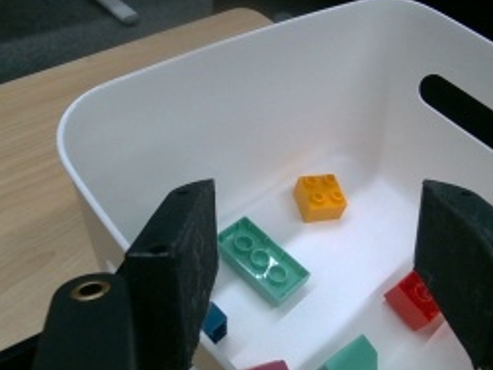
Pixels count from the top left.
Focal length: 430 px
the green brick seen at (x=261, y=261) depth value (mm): 291
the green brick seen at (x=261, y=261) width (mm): 34
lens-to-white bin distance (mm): 261
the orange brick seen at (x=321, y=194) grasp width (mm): 39
